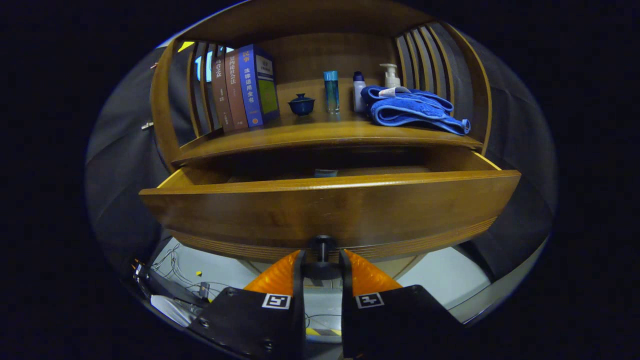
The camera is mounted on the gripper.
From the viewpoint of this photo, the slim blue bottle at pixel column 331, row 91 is 360 millimeters away.
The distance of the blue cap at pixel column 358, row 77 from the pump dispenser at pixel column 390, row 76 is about 98 millimeters.
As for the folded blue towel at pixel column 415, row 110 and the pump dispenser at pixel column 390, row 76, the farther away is the pump dispenser.
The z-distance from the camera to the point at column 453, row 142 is 174 millimeters.
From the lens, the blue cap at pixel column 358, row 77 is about 323 millimeters away.
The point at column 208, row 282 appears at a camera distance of 641 millimeters.
